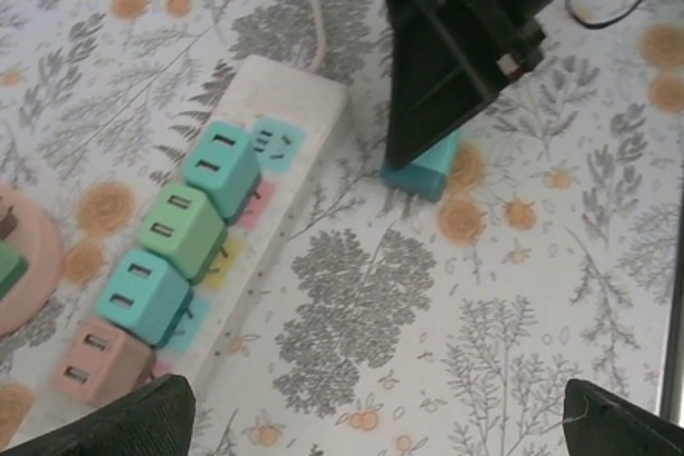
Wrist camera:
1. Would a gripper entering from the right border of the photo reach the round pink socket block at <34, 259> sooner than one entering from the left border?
no
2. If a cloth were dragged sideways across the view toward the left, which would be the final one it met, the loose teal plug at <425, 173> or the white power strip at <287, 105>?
the white power strip
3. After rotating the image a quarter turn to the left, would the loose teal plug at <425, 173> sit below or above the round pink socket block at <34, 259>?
above
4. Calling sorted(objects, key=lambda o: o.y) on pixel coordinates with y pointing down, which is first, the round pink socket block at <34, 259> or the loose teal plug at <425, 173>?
the loose teal plug
